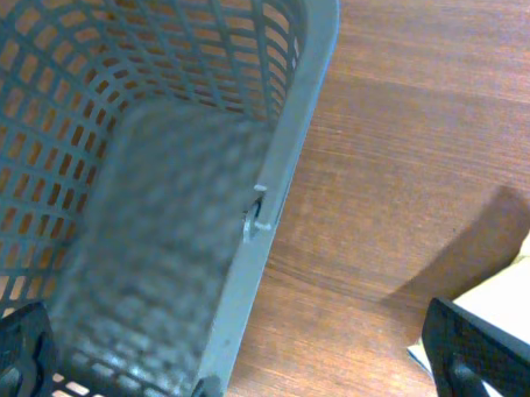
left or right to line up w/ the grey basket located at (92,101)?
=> left
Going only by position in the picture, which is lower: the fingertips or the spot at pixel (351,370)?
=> the spot at pixel (351,370)
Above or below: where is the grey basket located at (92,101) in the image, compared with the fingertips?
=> above
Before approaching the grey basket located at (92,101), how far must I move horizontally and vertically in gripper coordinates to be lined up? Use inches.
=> 7.0 inches left, 1.4 inches down
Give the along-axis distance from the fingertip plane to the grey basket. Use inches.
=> 15.2 inches
